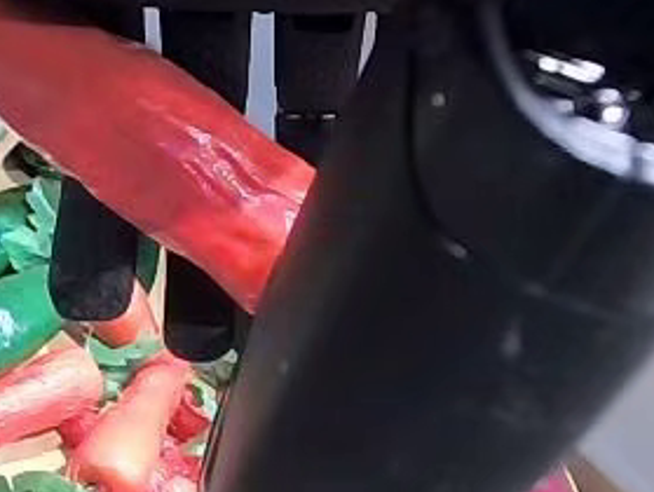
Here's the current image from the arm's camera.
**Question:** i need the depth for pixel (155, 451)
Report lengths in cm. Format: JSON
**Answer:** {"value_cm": 36.6}

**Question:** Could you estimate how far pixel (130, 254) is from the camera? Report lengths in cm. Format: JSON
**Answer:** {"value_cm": 13.9}

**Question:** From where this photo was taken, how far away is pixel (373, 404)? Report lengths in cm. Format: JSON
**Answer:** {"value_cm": 6.5}

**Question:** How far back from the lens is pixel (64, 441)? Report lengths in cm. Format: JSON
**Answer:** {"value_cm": 35.7}

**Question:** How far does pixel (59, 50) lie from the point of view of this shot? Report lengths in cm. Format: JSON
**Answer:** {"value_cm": 10.3}

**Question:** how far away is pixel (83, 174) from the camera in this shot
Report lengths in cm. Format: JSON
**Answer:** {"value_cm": 11.0}

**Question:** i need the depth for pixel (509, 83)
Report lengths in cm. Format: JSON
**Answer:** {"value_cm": 5.0}

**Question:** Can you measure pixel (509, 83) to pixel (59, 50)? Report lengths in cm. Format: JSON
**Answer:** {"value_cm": 7.7}

